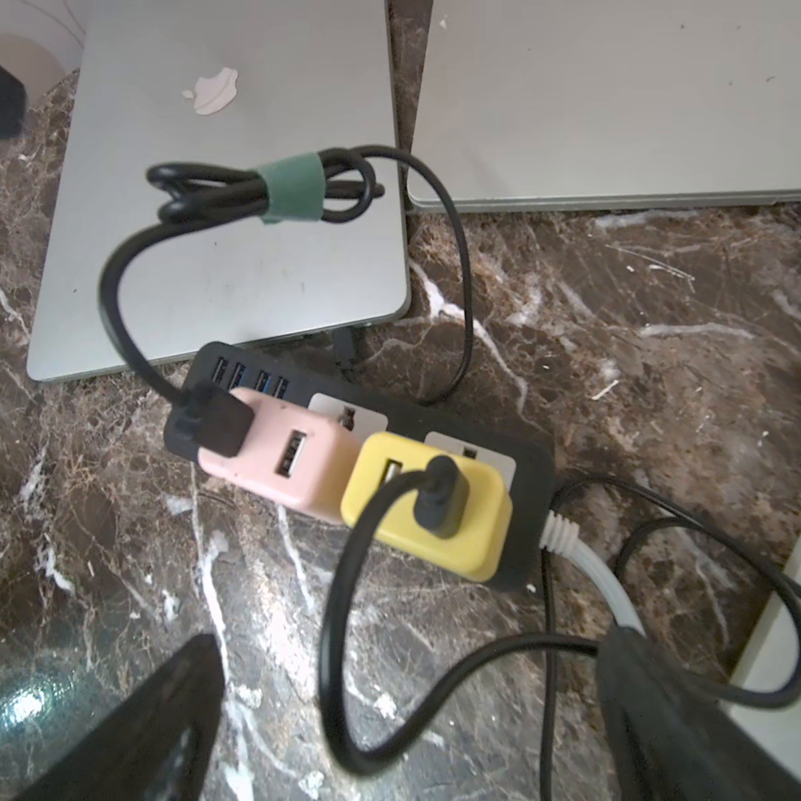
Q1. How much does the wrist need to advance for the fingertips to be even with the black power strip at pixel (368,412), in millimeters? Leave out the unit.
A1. 89

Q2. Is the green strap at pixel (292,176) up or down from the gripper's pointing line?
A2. up

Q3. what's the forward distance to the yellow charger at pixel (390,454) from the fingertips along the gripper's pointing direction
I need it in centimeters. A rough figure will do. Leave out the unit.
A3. 4

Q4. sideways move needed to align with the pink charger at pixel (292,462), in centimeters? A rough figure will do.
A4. left 3

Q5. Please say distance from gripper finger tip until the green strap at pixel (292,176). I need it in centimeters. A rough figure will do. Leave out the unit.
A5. 11

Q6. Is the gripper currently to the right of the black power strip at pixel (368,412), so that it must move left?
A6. yes

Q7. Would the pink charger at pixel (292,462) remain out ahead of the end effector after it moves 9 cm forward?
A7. no

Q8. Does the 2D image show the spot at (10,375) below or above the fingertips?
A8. above

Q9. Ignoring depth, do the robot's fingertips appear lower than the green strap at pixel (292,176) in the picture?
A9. yes

